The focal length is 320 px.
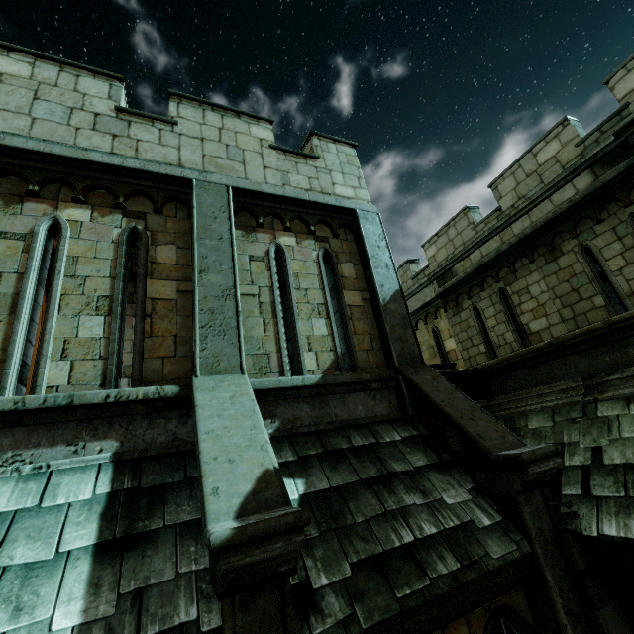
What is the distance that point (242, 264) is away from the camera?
17.3 feet

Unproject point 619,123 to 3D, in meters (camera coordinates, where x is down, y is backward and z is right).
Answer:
(-4.04, -6.61, 6.31)

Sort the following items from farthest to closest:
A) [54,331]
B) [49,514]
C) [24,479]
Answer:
[54,331]
[24,479]
[49,514]

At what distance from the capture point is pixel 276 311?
511 centimetres

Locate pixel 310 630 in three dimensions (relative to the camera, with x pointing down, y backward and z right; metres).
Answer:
(2.42, -2.45, -0.05)

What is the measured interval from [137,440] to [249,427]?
1420 millimetres

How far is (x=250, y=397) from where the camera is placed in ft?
12.6

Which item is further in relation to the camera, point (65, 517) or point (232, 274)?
point (232, 274)

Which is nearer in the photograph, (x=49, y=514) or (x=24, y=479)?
(x=49, y=514)

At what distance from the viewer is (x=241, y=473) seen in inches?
113

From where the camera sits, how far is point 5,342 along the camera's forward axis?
3615mm

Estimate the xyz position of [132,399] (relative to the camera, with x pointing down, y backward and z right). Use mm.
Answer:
(966, -3703, -2158)

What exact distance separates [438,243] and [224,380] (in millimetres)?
9566

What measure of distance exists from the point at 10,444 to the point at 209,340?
2.22 meters

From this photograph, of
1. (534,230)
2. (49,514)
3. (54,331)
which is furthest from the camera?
(534,230)

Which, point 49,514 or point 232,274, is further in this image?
point 232,274

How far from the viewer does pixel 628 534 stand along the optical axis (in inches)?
123

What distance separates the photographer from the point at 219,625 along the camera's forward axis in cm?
237

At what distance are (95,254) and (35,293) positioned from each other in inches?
33.9

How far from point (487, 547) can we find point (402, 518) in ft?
2.96

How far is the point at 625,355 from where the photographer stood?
4.27 metres

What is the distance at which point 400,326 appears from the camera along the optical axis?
18.9 ft

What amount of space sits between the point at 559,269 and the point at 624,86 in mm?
3866
